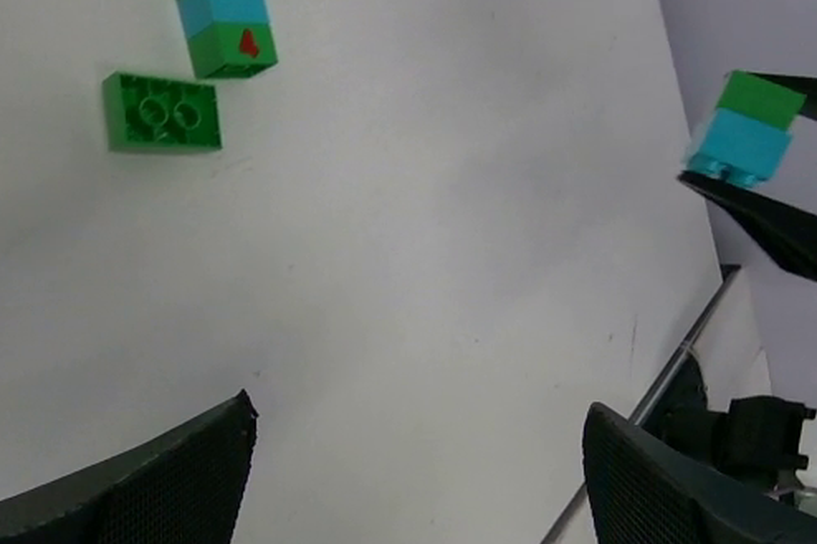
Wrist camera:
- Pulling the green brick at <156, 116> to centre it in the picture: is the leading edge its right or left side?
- Right
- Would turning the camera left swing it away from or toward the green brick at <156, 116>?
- Toward
